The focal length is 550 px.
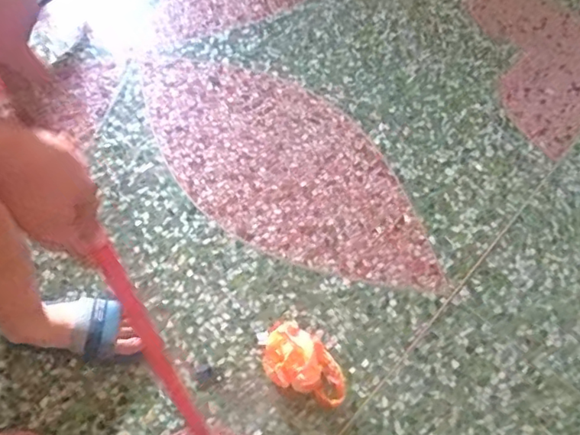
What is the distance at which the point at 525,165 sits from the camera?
1281 mm

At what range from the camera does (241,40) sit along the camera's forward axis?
4.723ft

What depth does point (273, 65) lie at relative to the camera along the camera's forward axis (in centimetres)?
141.5

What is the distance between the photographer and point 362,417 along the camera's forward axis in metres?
1.017

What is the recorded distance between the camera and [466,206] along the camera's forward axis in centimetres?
122.9

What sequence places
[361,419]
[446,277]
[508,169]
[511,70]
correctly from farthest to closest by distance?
1. [511,70]
2. [508,169]
3. [446,277]
4. [361,419]

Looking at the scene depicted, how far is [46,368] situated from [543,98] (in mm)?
1271

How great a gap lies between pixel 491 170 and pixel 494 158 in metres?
0.033

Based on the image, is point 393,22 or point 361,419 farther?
point 393,22

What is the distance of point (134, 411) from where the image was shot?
3.287 ft

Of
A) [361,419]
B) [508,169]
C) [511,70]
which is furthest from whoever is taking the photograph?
[511,70]

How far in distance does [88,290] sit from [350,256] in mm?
536

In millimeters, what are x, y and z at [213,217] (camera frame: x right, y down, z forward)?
(-166, 0, 1199)

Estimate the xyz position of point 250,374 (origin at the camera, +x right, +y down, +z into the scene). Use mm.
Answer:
(-75, 297, 1049)

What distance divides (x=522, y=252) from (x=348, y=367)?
1.485 feet

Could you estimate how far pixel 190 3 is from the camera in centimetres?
150.2

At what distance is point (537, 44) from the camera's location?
1.488 metres

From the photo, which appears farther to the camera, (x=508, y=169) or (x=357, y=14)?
(x=357, y=14)

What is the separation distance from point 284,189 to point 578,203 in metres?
0.657

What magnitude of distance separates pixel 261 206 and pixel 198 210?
13.8cm

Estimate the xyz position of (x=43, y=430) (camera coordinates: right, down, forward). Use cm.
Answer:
(-44.3, 38.3, 99.7)

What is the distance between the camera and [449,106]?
1375 millimetres

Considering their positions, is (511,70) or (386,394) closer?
(386,394)
